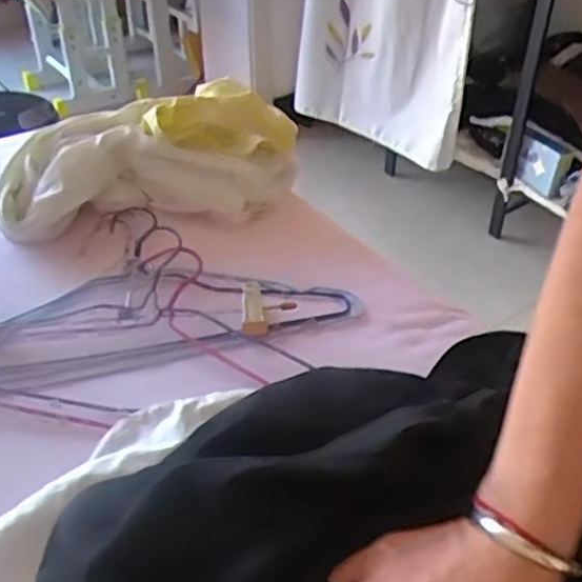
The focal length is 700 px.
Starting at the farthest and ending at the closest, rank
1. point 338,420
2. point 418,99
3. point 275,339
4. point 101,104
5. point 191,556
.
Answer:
point 101,104
point 418,99
point 275,339
point 338,420
point 191,556

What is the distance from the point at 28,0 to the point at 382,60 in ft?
3.367

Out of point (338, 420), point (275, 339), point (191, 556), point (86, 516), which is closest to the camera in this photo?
point (191, 556)

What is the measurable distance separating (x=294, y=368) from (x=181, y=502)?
0.750ft

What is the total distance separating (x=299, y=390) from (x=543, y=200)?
1045 millimetres

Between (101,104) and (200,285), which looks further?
(101,104)

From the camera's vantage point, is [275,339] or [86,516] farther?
[275,339]

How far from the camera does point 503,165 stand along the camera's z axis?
1453 mm

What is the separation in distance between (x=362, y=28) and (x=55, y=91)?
103.0cm

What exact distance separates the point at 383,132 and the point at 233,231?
0.981 metres

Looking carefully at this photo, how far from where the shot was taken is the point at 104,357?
0.585 m

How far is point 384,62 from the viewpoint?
1576 mm

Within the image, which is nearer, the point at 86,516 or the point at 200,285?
the point at 86,516

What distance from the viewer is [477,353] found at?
1.903ft

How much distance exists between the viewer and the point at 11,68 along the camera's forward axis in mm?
2064

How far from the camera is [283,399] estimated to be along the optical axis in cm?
50.2

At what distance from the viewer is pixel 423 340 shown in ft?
2.001

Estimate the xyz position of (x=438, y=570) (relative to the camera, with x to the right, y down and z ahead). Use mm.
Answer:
(72, 137, 335)

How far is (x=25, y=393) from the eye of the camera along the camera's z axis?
0.554 metres

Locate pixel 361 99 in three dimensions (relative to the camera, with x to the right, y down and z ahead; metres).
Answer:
(0.165, -0.447, 1.631)

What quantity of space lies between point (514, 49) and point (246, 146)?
4.409 feet

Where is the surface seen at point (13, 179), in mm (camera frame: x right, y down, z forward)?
(-279, -112, 711)

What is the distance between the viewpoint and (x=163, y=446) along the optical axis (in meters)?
0.497
